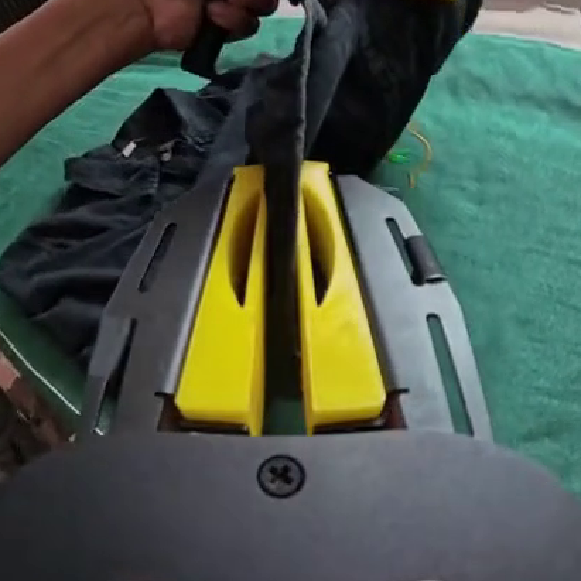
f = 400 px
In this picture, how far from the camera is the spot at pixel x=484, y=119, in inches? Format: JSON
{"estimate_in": 34.9}
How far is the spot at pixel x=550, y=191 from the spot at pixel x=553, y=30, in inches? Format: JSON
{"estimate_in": 34.5}
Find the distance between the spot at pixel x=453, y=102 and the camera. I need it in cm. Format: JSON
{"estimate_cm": 93.9}
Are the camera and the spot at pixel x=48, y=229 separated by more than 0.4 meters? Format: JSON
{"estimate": true}
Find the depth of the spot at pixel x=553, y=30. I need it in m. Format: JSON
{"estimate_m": 1.055}
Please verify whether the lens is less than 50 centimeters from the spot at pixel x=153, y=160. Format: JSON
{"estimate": false}
